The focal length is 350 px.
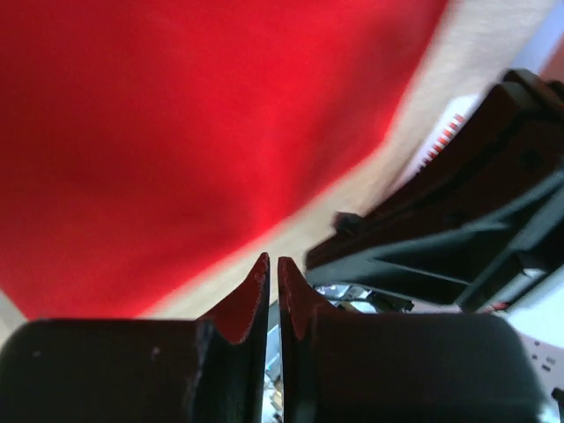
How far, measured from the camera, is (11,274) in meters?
0.11

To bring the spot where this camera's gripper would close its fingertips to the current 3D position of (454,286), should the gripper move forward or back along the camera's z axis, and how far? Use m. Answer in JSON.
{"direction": "forward", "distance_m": 0.026}

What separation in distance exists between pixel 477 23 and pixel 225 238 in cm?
26.6

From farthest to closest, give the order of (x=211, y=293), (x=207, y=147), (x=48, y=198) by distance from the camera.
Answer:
(x=211, y=293) → (x=207, y=147) → (x=48, y=198)

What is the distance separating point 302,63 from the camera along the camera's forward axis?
148 millimetres

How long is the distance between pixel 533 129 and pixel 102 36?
138 mm

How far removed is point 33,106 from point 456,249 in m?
0.16

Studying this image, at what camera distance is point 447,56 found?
0.916ft

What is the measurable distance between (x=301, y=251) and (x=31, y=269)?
0.27 metres

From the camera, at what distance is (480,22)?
0.28 m

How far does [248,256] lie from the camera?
9.56 inches

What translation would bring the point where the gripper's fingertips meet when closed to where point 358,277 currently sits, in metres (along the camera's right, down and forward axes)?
(0.042, 0.015, 0.030)

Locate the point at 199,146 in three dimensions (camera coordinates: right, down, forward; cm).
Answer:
(-3.3, -2.6, 13.6)

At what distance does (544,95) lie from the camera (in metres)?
0.13

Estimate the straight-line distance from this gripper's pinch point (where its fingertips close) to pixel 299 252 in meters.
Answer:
0.21

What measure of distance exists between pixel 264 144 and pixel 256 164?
11mm

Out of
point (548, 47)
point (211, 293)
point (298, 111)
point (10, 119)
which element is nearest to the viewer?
point (10, 119)

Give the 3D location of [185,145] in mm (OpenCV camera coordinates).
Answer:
(-37, -25, 130)

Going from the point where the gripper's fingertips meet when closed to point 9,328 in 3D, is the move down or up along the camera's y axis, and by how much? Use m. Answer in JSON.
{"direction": "down", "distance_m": 0.021}

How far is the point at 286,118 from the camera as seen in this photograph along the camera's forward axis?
167 millimetres

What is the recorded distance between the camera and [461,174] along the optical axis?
0.15m

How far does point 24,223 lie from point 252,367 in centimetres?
8.4

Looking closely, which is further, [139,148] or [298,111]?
[298,111]

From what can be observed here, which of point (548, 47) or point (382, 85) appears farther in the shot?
point (548, 47)

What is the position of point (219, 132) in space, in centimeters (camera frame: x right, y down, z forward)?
(-2.5, -3.2, 13.9)

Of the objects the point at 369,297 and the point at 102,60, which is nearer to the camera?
the point at 102,60

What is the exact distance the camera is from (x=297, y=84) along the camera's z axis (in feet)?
0.51
